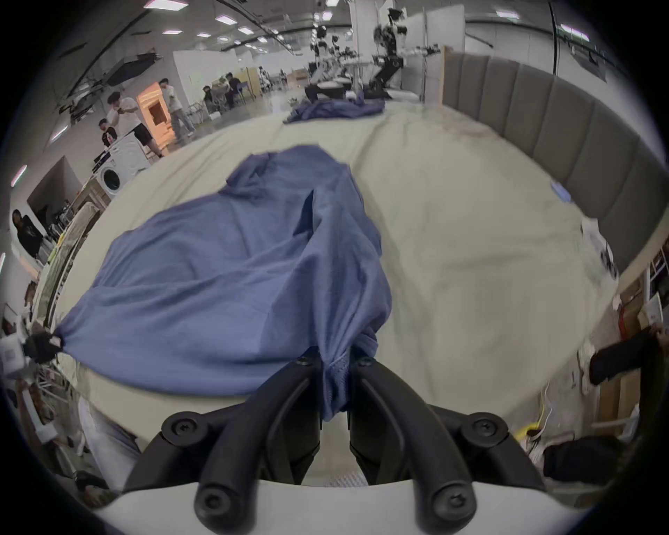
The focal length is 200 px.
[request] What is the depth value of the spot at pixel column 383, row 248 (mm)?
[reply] 211
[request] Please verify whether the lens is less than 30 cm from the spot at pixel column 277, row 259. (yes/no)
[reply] Yes.
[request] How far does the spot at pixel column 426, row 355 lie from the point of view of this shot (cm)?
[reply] 14.3
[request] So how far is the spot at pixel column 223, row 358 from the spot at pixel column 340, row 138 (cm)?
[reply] 48.6
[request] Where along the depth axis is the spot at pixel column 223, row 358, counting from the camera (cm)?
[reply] 14.1
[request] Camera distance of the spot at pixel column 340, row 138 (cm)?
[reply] 41.1
